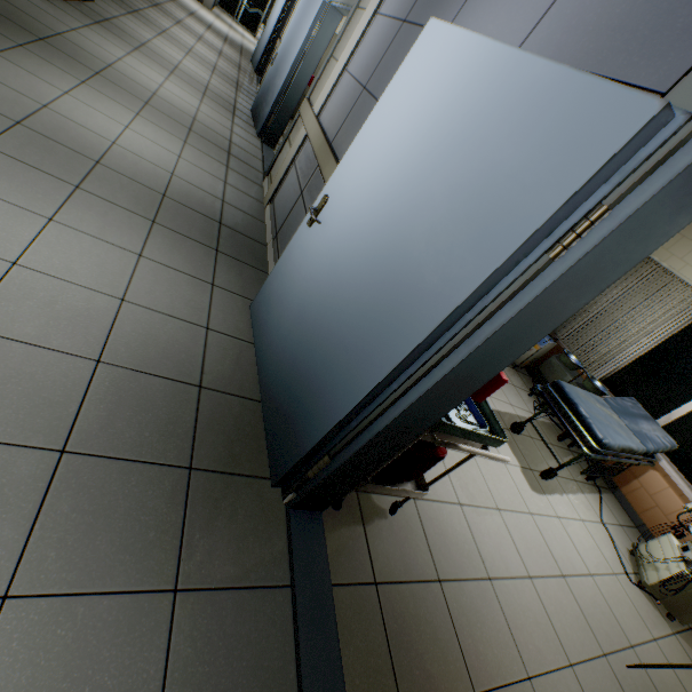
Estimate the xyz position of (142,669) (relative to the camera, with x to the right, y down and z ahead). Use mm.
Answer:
(-664, 1057, 1193)

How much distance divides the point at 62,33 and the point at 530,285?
5.98 meters

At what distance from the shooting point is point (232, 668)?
4.36 feet

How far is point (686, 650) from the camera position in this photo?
129 inches

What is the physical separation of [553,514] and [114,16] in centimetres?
929

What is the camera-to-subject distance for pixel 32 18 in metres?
4.06

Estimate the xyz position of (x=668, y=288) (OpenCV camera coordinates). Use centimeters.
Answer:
(448, -79, 503)

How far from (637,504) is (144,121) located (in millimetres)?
7413

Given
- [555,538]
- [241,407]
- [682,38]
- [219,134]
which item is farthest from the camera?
[219,134]

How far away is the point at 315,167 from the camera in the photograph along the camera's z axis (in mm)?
3332

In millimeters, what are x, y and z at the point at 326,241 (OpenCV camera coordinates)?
(-109, -589, 2083)

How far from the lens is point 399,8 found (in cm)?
285

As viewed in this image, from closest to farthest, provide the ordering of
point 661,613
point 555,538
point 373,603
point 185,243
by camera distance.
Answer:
point 373,603 → point 185,243 → point 555,538 → point 661,613

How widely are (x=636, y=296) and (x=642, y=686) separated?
4.70 meters

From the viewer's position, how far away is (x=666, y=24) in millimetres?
1050

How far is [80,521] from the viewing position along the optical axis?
4.46ft

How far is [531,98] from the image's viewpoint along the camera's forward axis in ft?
3.94

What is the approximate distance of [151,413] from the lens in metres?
1.80

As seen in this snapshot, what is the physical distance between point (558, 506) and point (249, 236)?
414 cm

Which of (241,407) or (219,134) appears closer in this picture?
(241,407)

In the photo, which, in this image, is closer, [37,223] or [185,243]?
[37,223]

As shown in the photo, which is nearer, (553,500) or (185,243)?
(185,243)

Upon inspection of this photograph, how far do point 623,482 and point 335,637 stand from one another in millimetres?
4971
